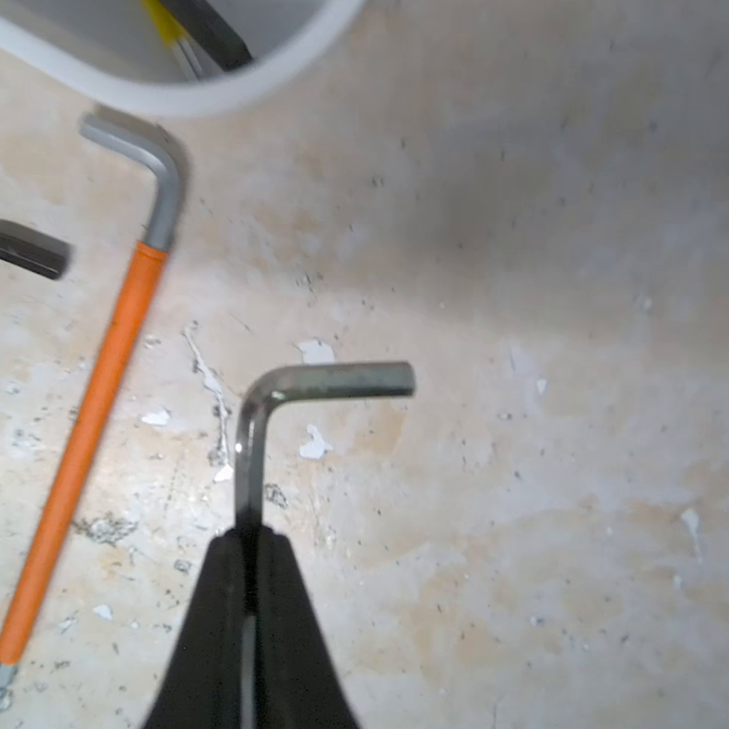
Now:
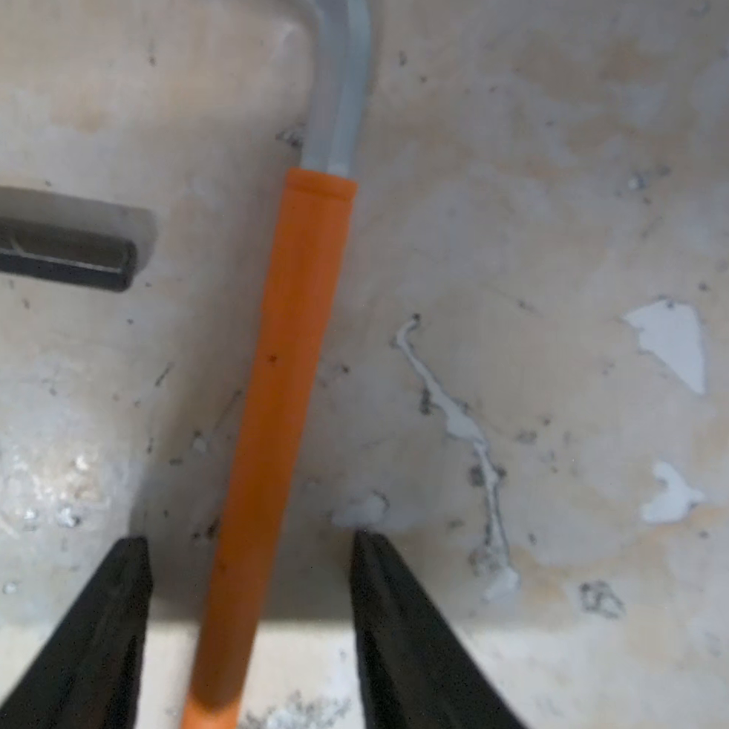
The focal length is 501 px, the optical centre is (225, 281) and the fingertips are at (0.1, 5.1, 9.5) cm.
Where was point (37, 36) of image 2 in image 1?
[42, 159]
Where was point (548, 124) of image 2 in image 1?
[266, 244]
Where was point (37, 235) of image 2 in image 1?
[23, 246]
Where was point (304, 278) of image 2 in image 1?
[135, 290]
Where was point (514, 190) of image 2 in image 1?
[248, 271]
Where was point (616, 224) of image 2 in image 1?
[295, 297]
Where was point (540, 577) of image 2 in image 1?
[244, 475]
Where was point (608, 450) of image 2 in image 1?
[284, 411]
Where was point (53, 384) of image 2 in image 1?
[17, 319]
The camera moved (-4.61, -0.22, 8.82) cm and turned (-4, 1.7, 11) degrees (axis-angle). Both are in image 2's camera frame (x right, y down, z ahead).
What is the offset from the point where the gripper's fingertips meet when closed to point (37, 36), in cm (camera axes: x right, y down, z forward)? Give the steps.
Match in image 1: (42, 159)
Lens distortion: small
With the camera's turn undone = (42, 159) rotated by (4, -1.7, -11) degrees = (-2, 160)
Parallax in y = 160 − 36 = 124 px
Pixels from centre = 160 − 281 = -121 px
Depth = (focal length × move down − pixels from centre × move ahead) / parallax = (501 × (-0.22) − (-121) × 8.82) / 124 = (-110.22 − (-1067.22)) / 124 = 957 / 124 = 7.7 cm
Right of the camera ≈ -2.9 cm
Down from the camera ≈ -3.5 cm
Offset = (right, down, depth) − fingertips = (-2.9, -3.5, 7.7) − (0.1, 5.1, 9.5) = (-3.0, -8.6, -1.8) cm
If I closed now, would that point be between the fingertips? no
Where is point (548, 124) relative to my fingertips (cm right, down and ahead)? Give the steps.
Match in image 1: (266, 244)
Lens distortion: small
With the camera's turn undone = (266, 244) rotated by (4, -1.7, -11) degrees = (240, 203)
Parallax in x = 240 − 548 = -308 px
Pixels from centre = 240 − 225 = 15 px
Depth = (focal length × move right − pixels from centre × move ahead) / parallax = (501 × (-4.61) − 15 × 8.82) / (-308) = (-2309.61 − 132.3) / (-308) = -2441.91 / (-308) = 7.9 cm
Right of the camera ≈ 5.1 cm
Down from the camera ≈ -2.3 cm
Offset = (right, down, depth) − fingertips = (5.1, -2.3, 7.9) − (0.1, 5.1, 9.5) = (5.0, -7.4, -1.6) cm
If I closed now, would that point be between the fingertips? no
